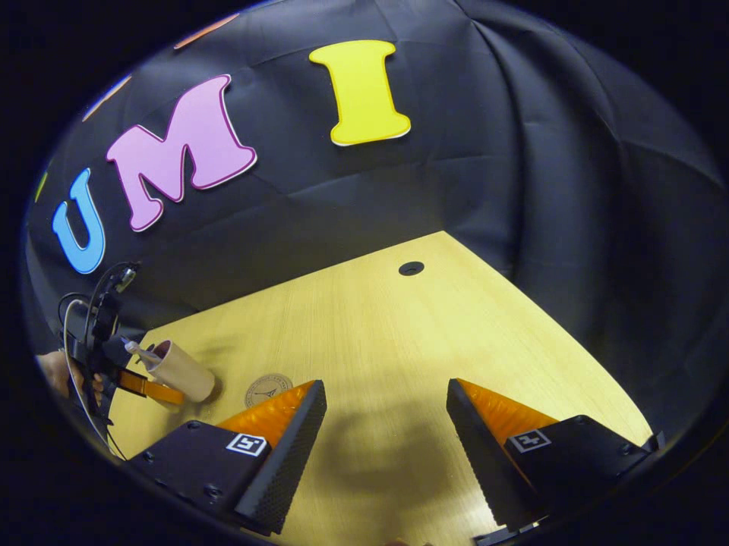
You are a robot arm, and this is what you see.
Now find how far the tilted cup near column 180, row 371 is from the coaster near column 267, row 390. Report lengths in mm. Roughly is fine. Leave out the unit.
140
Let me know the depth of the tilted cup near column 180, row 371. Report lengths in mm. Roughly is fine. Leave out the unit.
246
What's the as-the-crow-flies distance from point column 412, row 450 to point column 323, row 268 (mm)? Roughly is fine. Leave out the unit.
523
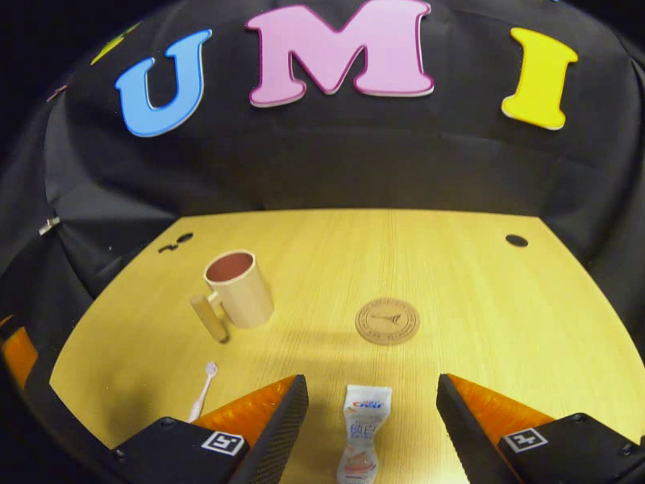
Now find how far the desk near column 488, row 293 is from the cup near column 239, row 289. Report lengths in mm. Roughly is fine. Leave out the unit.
377
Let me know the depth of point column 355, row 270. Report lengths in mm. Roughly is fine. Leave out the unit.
462
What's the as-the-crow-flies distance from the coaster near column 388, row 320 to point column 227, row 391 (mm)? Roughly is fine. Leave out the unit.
245
